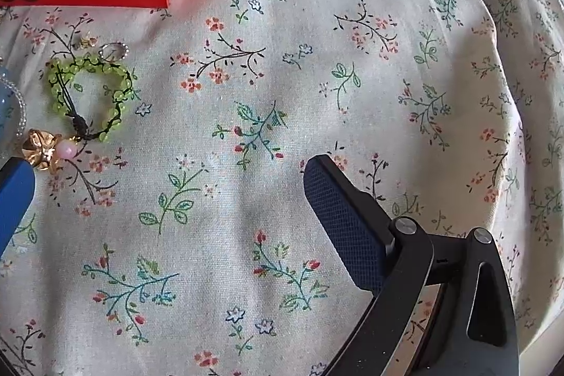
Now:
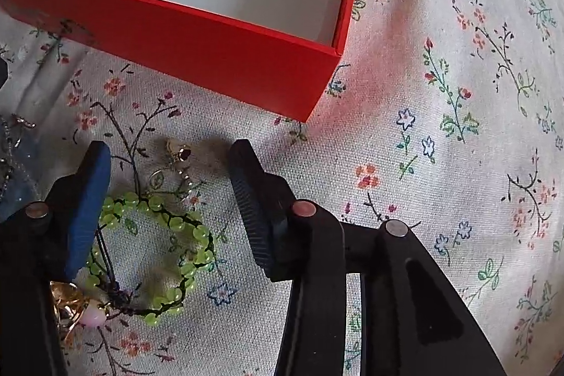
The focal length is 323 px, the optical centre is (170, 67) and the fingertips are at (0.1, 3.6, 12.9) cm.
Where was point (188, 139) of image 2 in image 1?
[101, 31]
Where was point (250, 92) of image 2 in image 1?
out of view
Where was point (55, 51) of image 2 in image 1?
[7, 15]
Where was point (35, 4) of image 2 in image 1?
out of view
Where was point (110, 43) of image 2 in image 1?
out of view
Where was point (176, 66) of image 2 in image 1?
out of view
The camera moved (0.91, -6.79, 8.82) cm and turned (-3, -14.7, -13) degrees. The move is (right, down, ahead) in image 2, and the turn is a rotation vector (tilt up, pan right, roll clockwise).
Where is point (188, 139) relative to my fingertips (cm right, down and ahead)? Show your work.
In image 1: (101, 31)
Lens distortion: small
Corrected for the turn = (101, 31) rotated by (3, 14.7, 13) degrees = (196, 9)
Parallax in y = 9 − 139 = -130 px
Pixels from centre = 9 − 67 = -58 px
Depth = (focal length × move down − pixels from centre × move ahead) / parallax = (323 × (-6.79) − (-58) × 8.82) / (-130) = (-2193.17 − (-511.56)) / (-130) = -1681.61 / (-130) = 12.9 cm
Right of the camera = (x − centre x) × depth / focal length = (188 − 170) × 12.9 / 323 = 0.7 cm
Down from the camera = (y − centre y) × depth / focal length = (139 − 67) × 12.9 / 323 = 2.9 cm
Offset = (right, down, depth) − fingertips = (0.7, 2.9, 12.9) − (0.1, 3.6, 12.9) = (0.6, -0.7, 0.0) cm
Between the fingers? yes
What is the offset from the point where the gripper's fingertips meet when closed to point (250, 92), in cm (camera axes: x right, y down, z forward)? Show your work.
In image 1: out of view, so can't triangulate
Depth by eye ≈ 11.8 cm
Right of the camera = (x − centre x) × depth / focal length = (250 − 170) × 11.8 / 323 = 2.9 cm
Down from the camera = (y − centre y) × depth / focal length = (92 − 67) × 11.8 / 323 = 0.9 cm
Offset = (right, down, depth) − fingertips = (2.9, 0.9, 11.8) − (0.1, 3.6, 12.9) = (2.8, -2.7, -1.1) cm
Between the fingers? no
